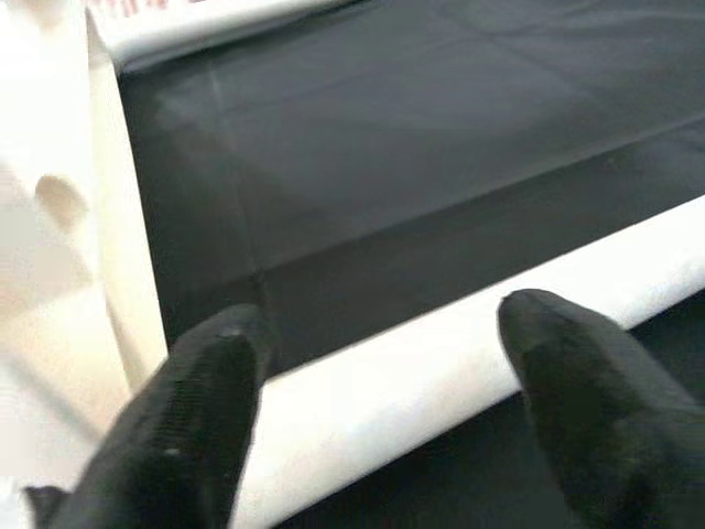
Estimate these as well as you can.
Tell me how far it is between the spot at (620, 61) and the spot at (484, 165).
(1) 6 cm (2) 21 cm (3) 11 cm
(2)

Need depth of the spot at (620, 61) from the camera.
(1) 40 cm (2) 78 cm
(1)

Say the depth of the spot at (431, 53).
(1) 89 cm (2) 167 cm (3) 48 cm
(3)

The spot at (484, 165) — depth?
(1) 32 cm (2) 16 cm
(1)

